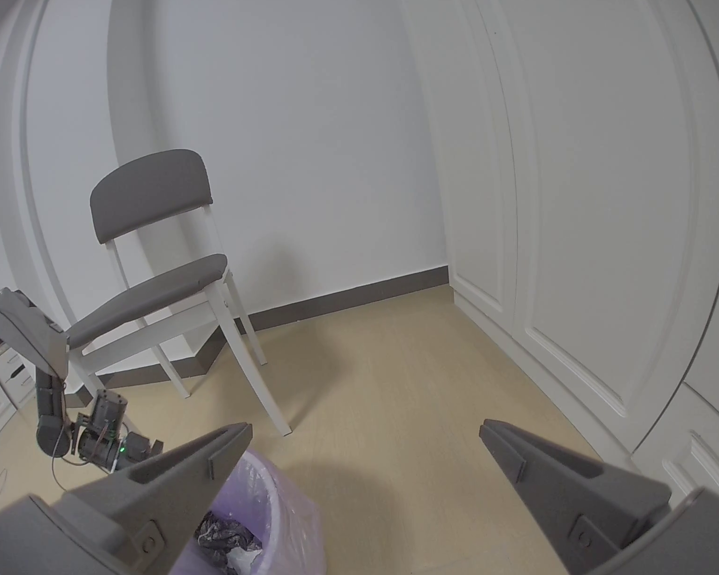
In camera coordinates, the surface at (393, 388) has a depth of 61.1 centimeters.
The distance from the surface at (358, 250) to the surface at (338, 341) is 39.7 centimeters.
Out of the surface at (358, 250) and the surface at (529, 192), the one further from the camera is the surface at (358, 250).
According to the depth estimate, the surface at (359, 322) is 98.0 centimeters from the camera.
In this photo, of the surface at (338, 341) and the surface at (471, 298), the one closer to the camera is the surface at (471, 298).
